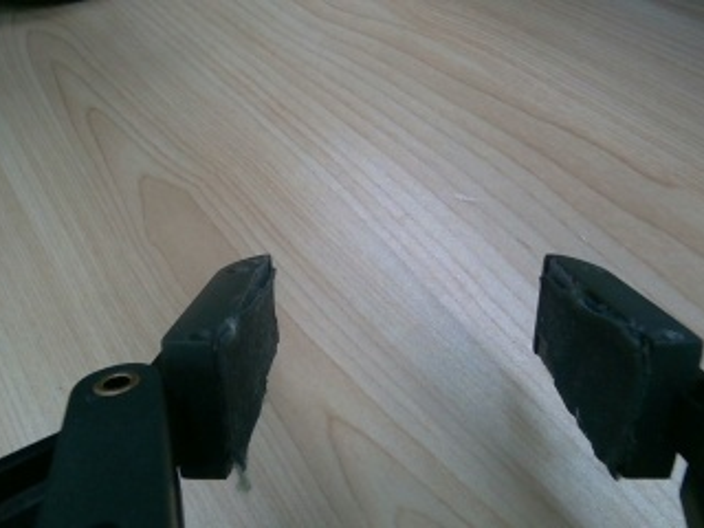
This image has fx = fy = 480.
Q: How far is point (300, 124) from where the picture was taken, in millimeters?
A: ~194 mm
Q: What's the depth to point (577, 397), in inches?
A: ~3.3 in
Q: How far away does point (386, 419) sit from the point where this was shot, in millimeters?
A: ~135 mm
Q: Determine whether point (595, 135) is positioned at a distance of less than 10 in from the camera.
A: yes
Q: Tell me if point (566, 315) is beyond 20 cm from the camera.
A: no
